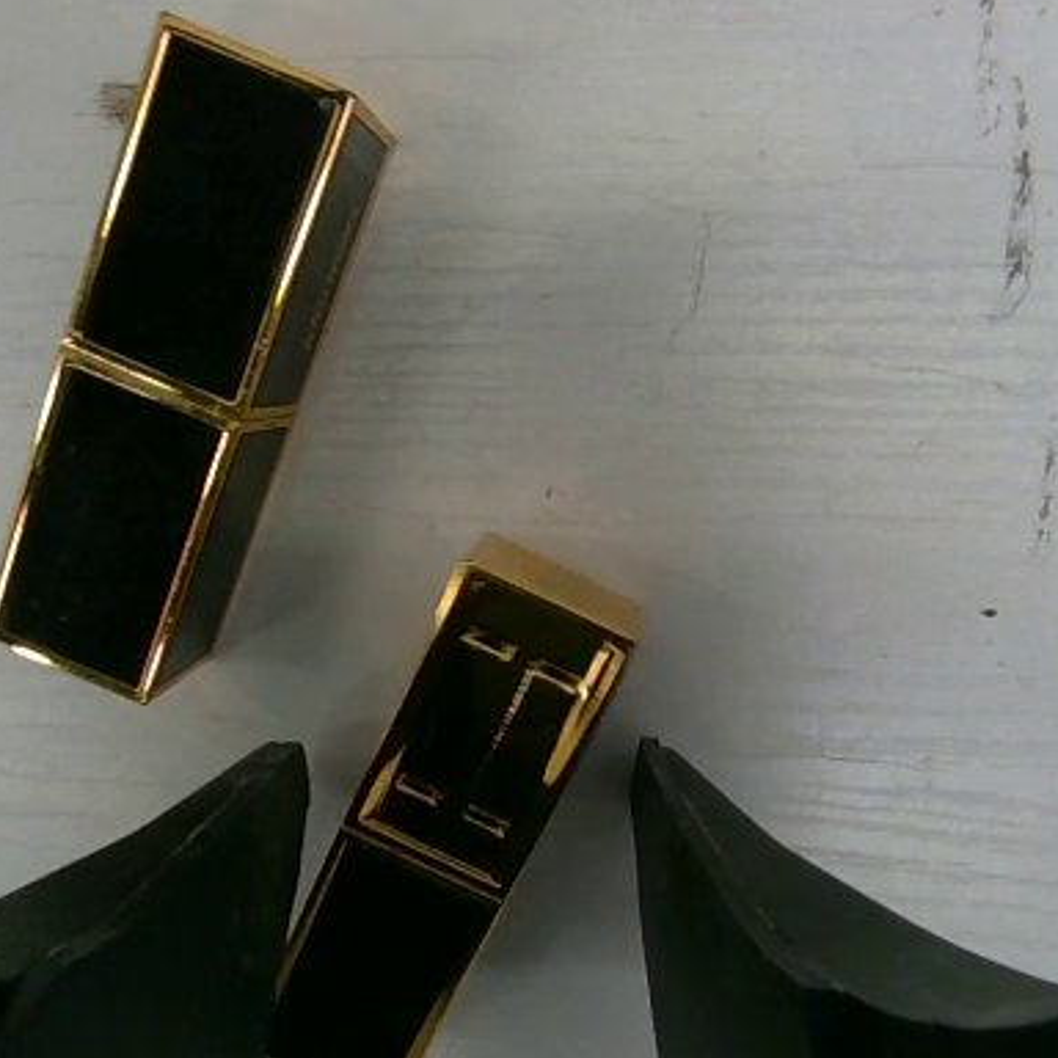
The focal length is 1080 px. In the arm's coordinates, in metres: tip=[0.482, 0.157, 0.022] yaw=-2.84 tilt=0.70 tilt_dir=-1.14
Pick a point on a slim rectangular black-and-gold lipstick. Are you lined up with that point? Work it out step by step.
Slim rectangular black-and-gold lipstick: pixel (252, 158)
Where the gripper would land, going straight down: (467, 775)
Gap right in the image ≈ -0.021 m
Gap up in the image ≈ 0.075 m
Image right, in the arm's axes = (cos(yaw), sin(yaw)) = (cos(-2.84), sin(-2.84)) = (-0.955, -0.297)
Image up, in the arm's axes = (-sin(yaw), cos(yaw)) = (0.297, -0.955)
Move = gap right × image right + gap up × image up = -0.021 × (-0.955, -0.297) + 0.075 × (0.297, -0.955) = (0.042, -0.065) m
Goal = tip + move = (0.482, 0.157) + (0.042, -0.065) = (0.524, 0.092) m
Distance to move = √(0.042² + (-0.065)²) = 0.077 m
Lined up (within 0.02 m)? 0.077 ≥ 0.02, so no
